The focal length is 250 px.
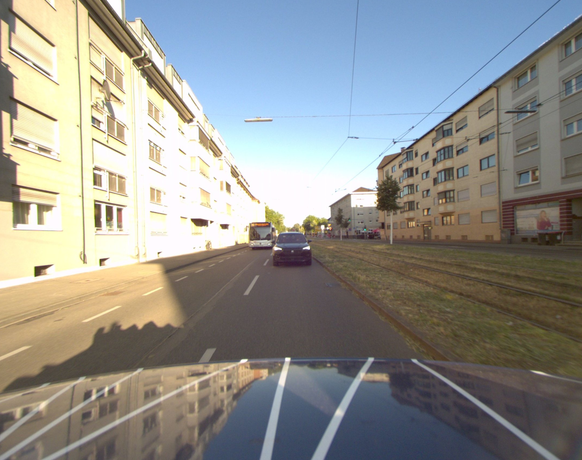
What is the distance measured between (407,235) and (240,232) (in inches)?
1171

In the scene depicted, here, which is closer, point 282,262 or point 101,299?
point 101,299

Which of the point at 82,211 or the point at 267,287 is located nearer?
the point at 267,287

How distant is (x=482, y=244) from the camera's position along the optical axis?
2510 centimetres

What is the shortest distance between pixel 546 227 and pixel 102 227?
30.5 m

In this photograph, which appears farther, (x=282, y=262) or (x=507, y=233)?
(x=507, y=233)

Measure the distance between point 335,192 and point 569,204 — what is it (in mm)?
17092

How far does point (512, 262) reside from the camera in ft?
35.5

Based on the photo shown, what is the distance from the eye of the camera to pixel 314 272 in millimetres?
10153

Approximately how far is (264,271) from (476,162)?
2826 centimetres

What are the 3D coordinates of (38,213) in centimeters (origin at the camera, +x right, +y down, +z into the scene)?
(-893, -57, 858)

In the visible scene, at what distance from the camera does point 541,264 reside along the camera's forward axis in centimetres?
1012

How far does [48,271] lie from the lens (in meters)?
8.56

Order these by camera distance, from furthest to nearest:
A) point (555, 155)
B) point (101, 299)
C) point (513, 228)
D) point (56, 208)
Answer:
point (513, 228) > point (555, 155) > point (56, 208) > point (101, 299)

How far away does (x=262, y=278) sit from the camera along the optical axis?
9.30 m

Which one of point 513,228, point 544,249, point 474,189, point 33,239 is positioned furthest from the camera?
point 474,189

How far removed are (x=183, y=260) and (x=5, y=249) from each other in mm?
8680

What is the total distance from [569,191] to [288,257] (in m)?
21.7

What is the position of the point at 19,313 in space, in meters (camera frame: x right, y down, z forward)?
(-6.00, 1.84, 5.32)

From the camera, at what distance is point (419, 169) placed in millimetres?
38808

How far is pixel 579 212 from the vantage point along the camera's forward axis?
724 inches

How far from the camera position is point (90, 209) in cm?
1040

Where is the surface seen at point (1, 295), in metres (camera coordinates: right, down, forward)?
(-8.05, 1.83, 6.68)
